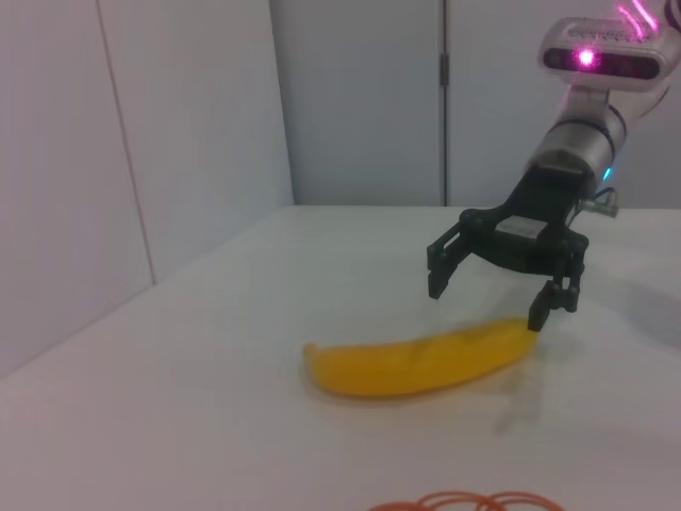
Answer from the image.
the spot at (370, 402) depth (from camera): 46.6 cm.
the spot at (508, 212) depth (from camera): 49.3 cm.
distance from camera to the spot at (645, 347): 50.2 cm.
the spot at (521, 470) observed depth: 38.3 cm.
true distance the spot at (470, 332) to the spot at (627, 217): 41.4 cm.
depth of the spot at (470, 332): 49.3 cm.
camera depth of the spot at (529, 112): 87.2 cm.
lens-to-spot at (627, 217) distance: 80.1 cm.
